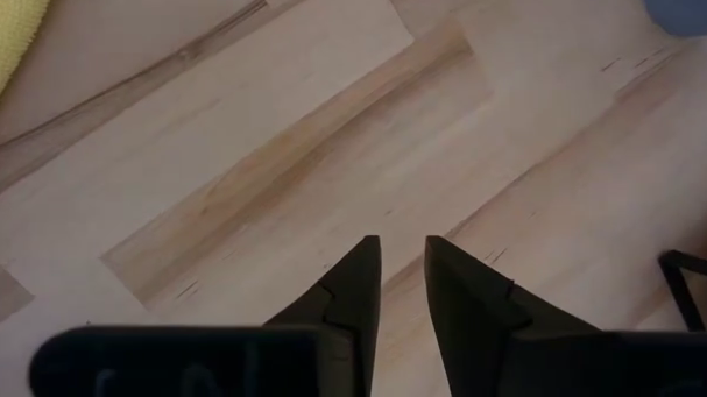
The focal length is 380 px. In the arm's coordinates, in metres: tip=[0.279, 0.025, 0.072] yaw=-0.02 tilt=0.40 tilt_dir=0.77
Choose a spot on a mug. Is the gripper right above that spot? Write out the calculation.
Mug: at (695, 1)
Where the gripper would land: (343, 220)
Offset right in the picture ≈ 0.191 m
Offset up in the picture ≈ 0.116 m
Picture right, in the arm's axes = (cos(yaw), sin(yaw)) = (cos(-0.02), sin(-0.02)) = (1.000, -0.020)
Picture up, in the arm's axes = (-sin(yaw), cos(yaw)) = (0.020, 1.000)
Move = offset right · picture right + offset up · picture up = 0.191 · (1.000, -0.020) + 0.116 · (0.020, 1.000) = (0.193, 0.112) m
New position = tip + move = (0.279, 0.025) + (0.193, 0.112) = (0.472, 0.137) m
Length of the move = √(0.193² + 0.112²) = 0.223 m
Lined up (within 0.02 m)? 0.223 ≥ 0.02, so no
